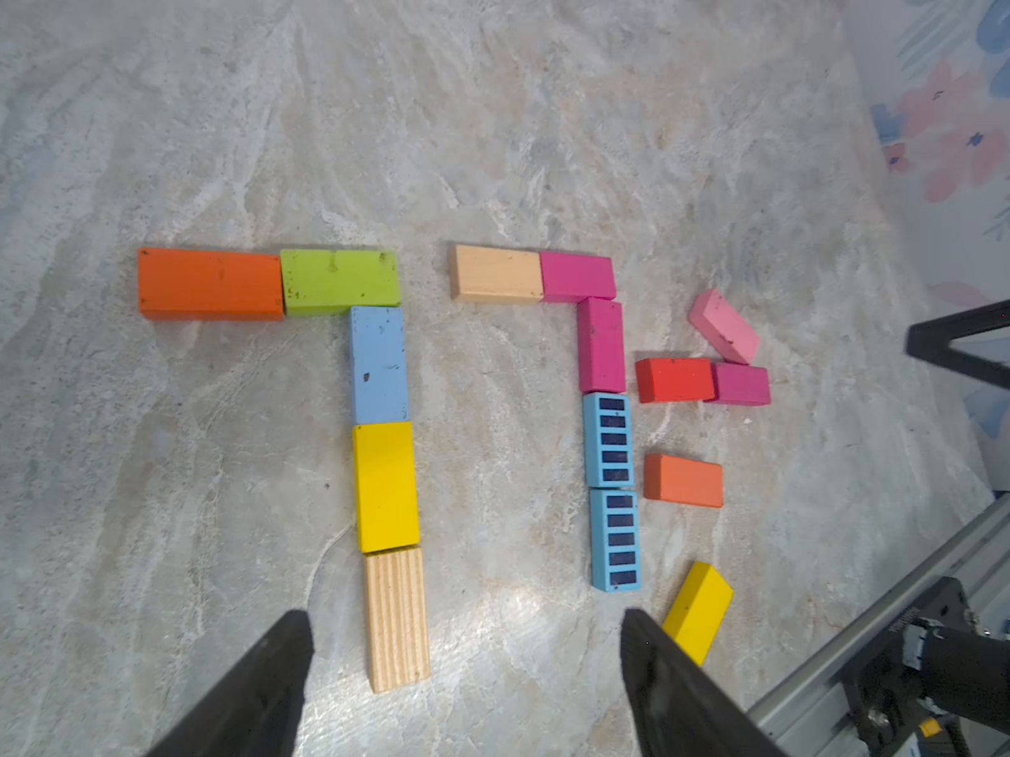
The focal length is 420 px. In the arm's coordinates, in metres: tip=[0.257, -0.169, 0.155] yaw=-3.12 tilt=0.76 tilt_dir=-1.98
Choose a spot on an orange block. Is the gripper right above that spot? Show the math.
Orange block: pixel (209, 284)
Where the gripper would land: (373, 545)
Gap right in the image ≈ -0.083 m
Gap up in the image ≈ 0.118 m
Image right, in the arm's axes = (cos(yaw), sin(yaw)) = (cos(-3.12), sin(-3.12)) = (-1.000, -0.022)
Image up, in the arm's axes = (-sin(yaw), cos(yaw)) = (0.022, -1.000)
Move = gap right × image right + gap up × image up = -0.083 × (-1.000, -0.022) + 0.118 × (0.022, -1.000) = (0.086, -0.116) m
New position = tip + move = (0.257, -0.169) + (0.086, -0.116) = (0.343, -0.285) m
Length of the move = √(0.086² + (-0.116)²) = 0.144 m
Lined up (within 0.02 m)? 0.144 ≥ 0.02, so no
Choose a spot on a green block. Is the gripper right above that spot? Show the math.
Green block: pixel (340, 280)
Where the gripper would land: (373, 545)
Gap right in the image ≈ -0.023 m
Gap up in the image ≈ 0.129 m
Image right, in the arm's axes = (cos(yaw), sin(yaw)) = (cos(-3.12), sin(-3.12)) = (-1.000, -0.022)
Image up, in the arm's axes = (-sin(yaw), cos(yaw)) = (0.022, -1.000)
Move = gap right × image right + gap up × image up = -0.023 × (-1.000, -0.022) + 0.129 × (0.022, -1.000) = (0.026, -0.128) m
New position = tip + move = (0.257, -0.169) + (0.026, -0.128) = (0.283, -0.297) m
Length of the move = √(0.026² + (-0.128)²) = 0.131 m
Lined up (within 0.02 m)? 0.131 ≥ 0.02, so no
